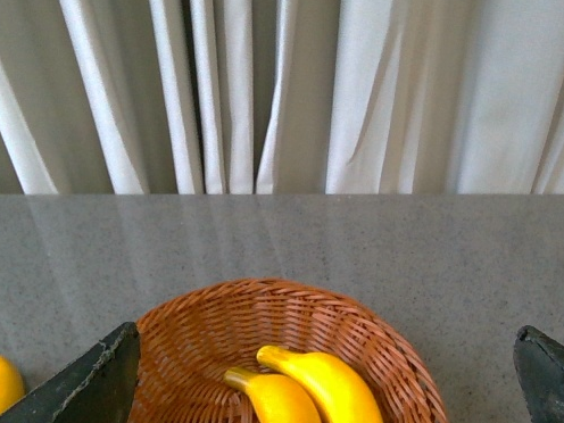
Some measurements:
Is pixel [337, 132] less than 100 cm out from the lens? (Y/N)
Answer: Y
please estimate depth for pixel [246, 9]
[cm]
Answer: 51.5 cm
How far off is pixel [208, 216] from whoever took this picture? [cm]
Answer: 60.4 cm
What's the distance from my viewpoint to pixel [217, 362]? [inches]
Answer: 14.4 in
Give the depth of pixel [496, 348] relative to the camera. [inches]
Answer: 15.2 in
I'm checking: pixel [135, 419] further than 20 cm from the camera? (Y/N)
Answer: Y
